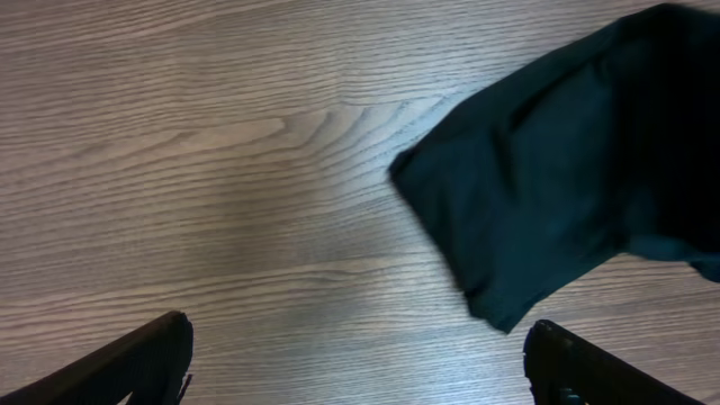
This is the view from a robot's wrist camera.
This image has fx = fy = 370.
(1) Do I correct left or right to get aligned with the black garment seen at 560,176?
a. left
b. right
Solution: b
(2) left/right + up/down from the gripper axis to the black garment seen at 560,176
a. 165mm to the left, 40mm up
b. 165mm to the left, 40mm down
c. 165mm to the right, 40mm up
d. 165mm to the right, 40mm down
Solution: d
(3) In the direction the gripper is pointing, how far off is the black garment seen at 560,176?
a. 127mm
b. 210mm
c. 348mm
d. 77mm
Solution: b
